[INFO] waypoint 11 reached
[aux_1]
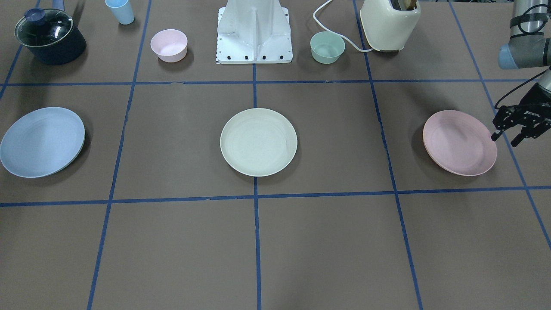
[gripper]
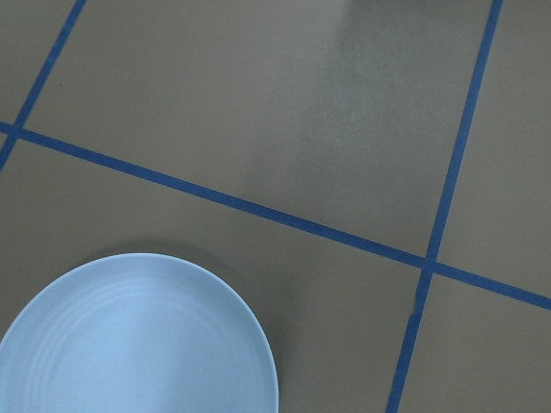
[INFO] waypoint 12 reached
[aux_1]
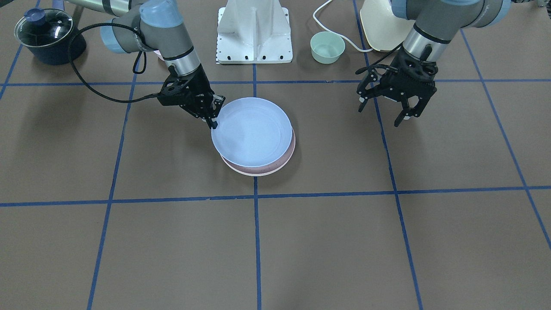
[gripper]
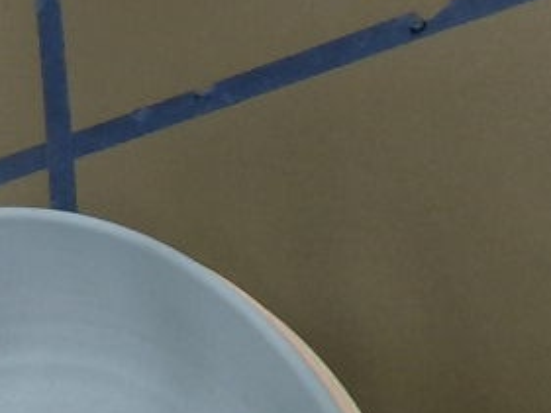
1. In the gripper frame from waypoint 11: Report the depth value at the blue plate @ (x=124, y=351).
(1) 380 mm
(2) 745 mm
1
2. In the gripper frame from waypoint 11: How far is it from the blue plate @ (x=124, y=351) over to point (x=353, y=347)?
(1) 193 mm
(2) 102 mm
1
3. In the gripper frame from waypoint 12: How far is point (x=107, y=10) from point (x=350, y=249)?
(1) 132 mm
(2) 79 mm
1
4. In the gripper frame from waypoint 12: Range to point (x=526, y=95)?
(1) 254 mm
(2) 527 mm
1
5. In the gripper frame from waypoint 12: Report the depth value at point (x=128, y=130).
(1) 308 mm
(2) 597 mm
1
